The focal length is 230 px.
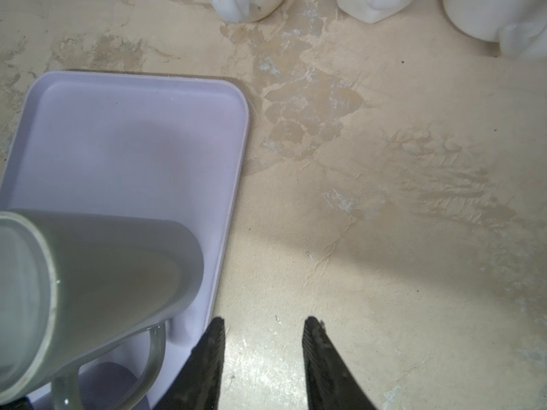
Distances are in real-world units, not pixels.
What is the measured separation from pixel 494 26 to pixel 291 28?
0.149 meters

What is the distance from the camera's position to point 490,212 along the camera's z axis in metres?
0.167

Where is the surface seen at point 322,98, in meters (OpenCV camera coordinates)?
(0.041, -0.085, 0.198)

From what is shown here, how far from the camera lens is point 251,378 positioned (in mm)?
183

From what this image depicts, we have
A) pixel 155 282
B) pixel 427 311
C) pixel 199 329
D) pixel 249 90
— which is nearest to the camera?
pixel 155 282

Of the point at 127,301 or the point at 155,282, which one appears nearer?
the point at 127,301

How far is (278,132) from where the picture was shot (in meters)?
0.202

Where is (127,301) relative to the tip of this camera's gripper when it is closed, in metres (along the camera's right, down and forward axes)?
(-0.075, 0.001, 0.030)

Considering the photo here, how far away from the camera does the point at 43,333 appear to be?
90mm

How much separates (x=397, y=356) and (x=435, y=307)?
0.137ft

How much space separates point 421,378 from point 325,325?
6.8 cm

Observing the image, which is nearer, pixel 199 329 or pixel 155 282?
pixel 155 282

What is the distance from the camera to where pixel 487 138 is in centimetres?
17.3

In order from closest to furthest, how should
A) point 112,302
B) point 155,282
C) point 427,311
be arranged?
point 112,302 < point 155,282 < point 427,311

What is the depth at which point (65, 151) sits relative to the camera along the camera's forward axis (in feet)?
0.792

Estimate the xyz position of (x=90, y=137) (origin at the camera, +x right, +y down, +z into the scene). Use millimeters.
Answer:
(-195, -68, 237)

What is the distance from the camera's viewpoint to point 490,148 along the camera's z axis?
17.2 centimetres

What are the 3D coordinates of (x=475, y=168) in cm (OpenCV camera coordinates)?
(14.5, -2.5, 17.2)

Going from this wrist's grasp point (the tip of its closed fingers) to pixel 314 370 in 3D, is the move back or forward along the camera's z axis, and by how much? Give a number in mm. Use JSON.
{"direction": "back", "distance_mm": 17}

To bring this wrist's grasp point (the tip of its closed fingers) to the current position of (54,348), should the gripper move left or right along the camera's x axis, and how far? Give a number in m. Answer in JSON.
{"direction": "left", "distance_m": 0.085}

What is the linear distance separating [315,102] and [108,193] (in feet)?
0.705

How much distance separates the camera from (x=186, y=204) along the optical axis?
20.7 centimetres

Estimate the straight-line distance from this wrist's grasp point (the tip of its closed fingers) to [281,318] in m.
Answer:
0.097

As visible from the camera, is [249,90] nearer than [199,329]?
No

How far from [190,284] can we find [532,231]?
245mm

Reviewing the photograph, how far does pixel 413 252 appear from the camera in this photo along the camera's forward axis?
0.173 meters

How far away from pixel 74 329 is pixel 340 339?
0.163m
